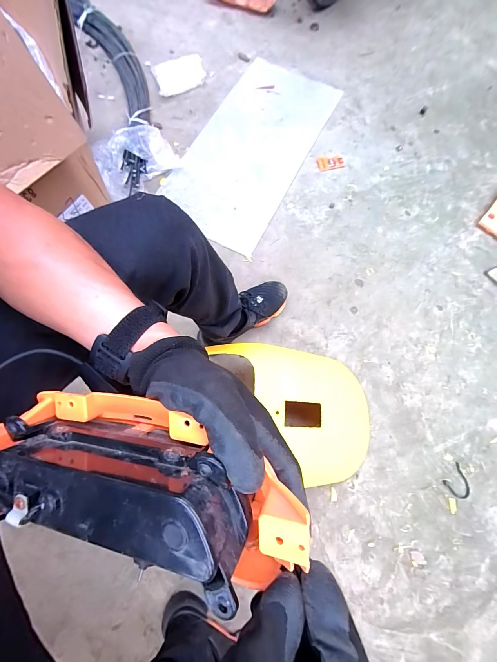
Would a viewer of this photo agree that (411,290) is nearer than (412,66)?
Yes

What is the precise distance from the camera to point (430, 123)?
1011 millimetres

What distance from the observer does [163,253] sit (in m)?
0.294

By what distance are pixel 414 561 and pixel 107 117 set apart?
1.607 m

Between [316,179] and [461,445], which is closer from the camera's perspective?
[461,445]

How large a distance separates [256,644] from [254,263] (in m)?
0.782

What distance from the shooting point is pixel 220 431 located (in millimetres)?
154

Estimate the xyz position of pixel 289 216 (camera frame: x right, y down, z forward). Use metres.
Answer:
(0.129, -0.361, 0.888)

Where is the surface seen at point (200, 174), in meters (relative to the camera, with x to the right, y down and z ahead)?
(-0.156, -0.505, 0.904)

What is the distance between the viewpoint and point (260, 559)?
17.7 cm

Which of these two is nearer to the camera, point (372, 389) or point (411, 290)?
point (372, 389)

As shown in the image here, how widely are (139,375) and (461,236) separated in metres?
1.071

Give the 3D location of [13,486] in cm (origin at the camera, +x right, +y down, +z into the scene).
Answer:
(-15.3, 10.1, 18.3)

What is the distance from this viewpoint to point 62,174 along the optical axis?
67.9 centimetres

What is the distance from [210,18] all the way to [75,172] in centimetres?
100.0

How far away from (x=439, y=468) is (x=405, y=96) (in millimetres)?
1258

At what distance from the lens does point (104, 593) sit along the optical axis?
59.5 cm

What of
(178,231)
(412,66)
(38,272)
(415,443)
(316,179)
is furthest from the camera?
(412,66)

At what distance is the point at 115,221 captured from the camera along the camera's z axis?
11.47 inches

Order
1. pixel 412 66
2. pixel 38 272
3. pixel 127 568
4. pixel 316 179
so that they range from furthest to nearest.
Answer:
1. pixel 412 66
2. pixel 316 179
3. pixel 127 568
4. pixel 38 272

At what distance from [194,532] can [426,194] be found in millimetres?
1148

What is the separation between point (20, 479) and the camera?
18.2 cm

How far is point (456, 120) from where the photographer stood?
39.82 inches
